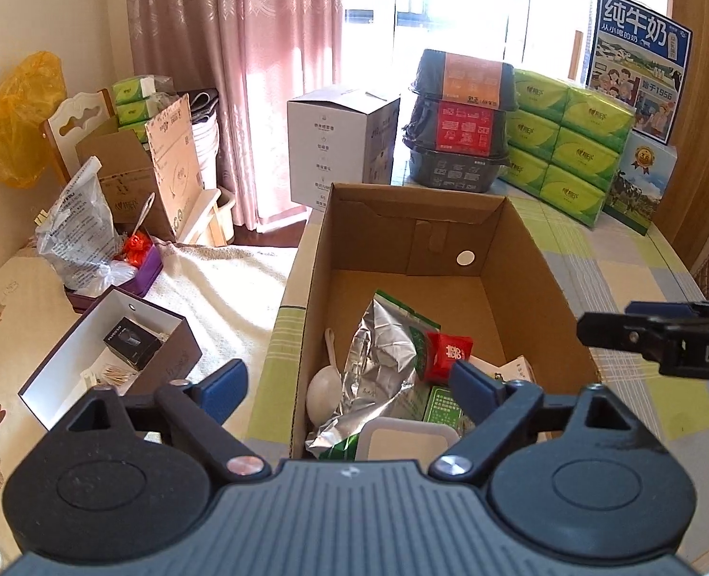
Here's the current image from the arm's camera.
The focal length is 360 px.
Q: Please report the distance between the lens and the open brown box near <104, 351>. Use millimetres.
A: Maybe 643 millimetres.
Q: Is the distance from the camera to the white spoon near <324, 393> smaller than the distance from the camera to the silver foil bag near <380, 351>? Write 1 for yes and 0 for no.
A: 1
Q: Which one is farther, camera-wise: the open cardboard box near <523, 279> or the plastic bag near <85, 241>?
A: The farther one is the plastic bag.
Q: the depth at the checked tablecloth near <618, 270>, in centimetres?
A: Estimated at 50.3 centimetres.
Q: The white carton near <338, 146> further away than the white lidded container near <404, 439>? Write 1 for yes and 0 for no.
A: 1
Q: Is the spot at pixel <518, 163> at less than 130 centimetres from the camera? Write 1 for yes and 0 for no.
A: 1
